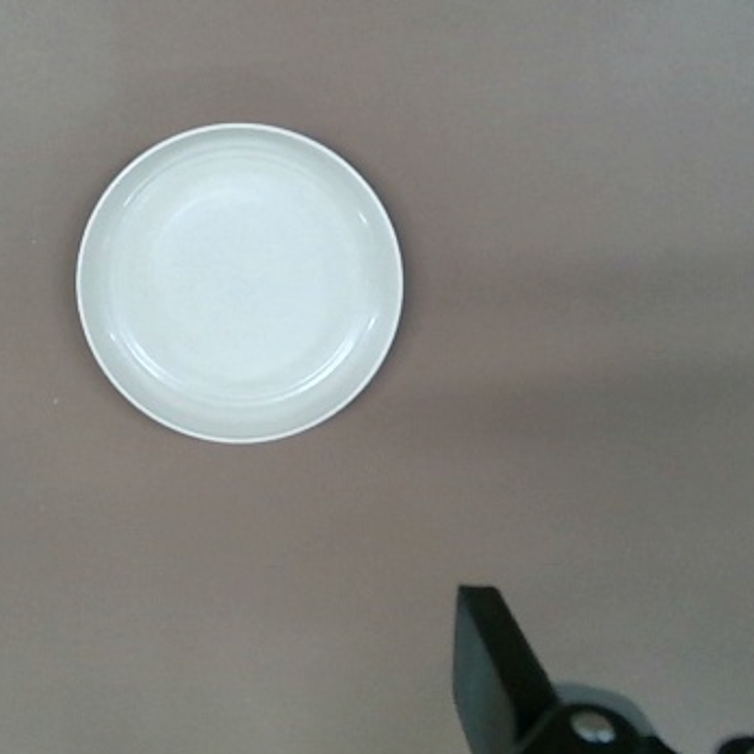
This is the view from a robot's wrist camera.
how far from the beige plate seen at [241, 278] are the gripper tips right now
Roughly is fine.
15 in in a straight line.
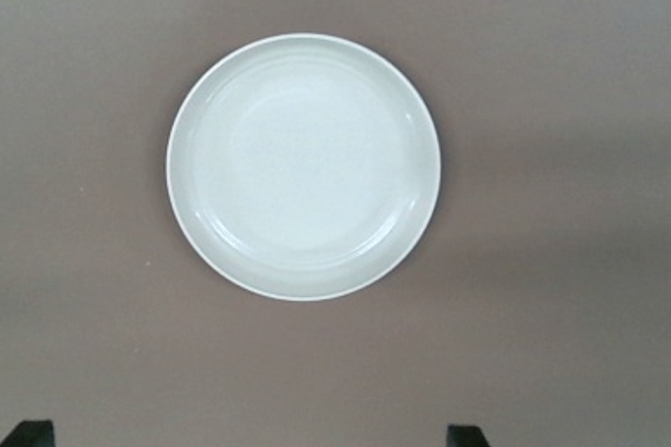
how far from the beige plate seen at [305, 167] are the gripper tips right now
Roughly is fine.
14 in in a straight line.
